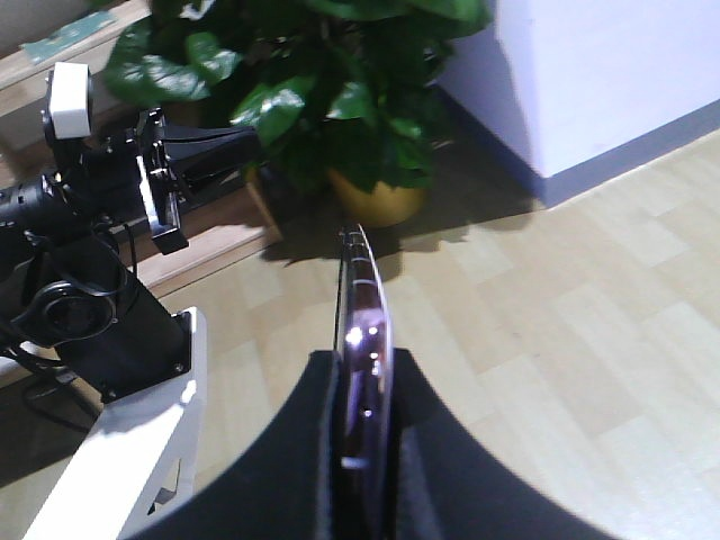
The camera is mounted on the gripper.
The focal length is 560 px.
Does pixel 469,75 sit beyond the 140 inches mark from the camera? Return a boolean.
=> false
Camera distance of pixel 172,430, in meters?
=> roughly 0.48 meters
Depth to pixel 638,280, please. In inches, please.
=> roughly 55 inches
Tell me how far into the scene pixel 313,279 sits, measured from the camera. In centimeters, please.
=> roughly 168 centimeters
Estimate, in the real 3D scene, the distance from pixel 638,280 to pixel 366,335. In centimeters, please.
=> roughly 146 centimeters
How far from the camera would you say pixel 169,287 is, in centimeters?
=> roughly 180 centimeters
